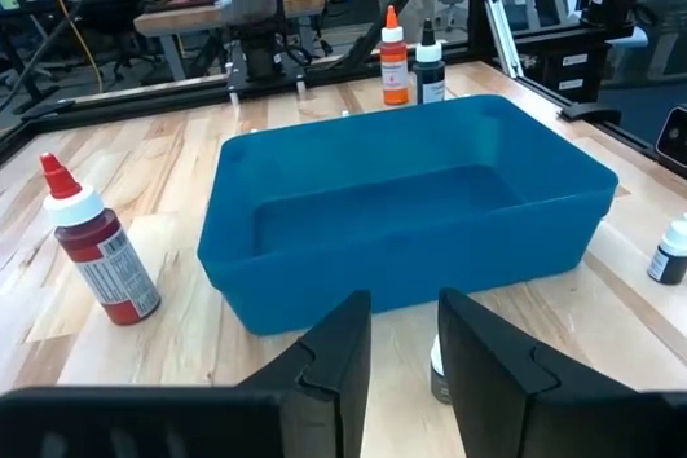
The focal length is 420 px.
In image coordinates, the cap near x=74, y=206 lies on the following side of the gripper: left.
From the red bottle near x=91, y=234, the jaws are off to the right as seen in the photo.
